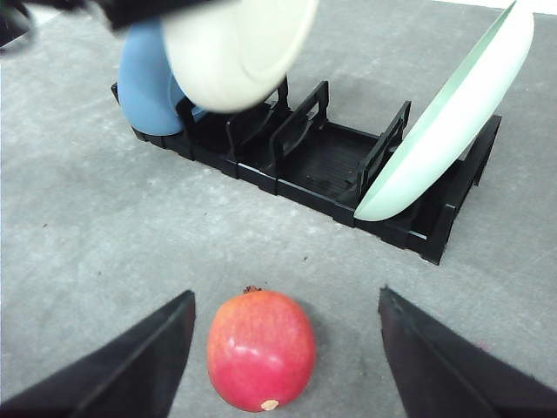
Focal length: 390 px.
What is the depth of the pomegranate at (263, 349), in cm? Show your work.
Actual span ≈ 7.4 cm
Endpoints: (207, 349), (315, 349)
Apparent span = 315 - 207 = 108 px
Distance from the camera = focal length * actual span / apparent span = 390 * 7.4 / 108 = 26.7 cm
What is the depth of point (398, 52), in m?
0.57
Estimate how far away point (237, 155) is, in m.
0.43
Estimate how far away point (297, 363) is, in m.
0.26
